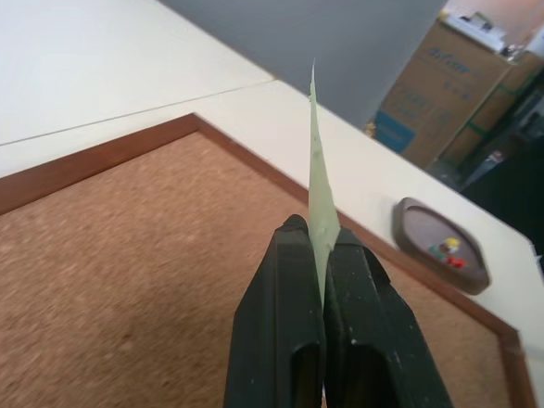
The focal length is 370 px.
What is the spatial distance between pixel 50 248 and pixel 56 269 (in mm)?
11

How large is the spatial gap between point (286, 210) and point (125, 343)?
14.0cm

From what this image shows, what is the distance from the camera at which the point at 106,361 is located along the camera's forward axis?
127 millimetres

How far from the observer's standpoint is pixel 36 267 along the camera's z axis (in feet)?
0.465

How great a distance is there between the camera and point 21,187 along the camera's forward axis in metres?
0.165

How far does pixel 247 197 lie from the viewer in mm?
242

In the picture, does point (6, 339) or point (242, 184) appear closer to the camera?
point (6, 339)

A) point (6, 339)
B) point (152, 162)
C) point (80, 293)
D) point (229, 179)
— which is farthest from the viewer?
point (229, 179)

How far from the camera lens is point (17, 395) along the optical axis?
0.360 feet

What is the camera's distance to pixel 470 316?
9.90 inches

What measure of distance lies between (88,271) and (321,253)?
11.6 cm

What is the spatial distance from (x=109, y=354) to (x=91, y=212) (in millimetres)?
72

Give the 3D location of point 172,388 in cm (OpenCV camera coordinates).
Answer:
(-3.5, 6.6, 13.0)

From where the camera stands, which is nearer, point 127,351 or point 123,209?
point 127,351

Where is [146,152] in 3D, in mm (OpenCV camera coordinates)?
(-78, -32, 228)

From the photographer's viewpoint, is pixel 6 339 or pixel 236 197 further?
pixel 236 197

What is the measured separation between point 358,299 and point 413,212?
1.018 ft

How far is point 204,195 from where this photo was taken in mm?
222

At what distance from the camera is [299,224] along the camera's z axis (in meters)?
0.087

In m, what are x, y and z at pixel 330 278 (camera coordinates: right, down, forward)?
(0.011, 0.014, 0.066)

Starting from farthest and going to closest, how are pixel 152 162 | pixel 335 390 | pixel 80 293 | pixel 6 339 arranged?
pixel 152 162, pixel 80 293, pixel 6 339, pixel 335 390

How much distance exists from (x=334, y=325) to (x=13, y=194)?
161 millimetres

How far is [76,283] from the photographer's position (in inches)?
5.68
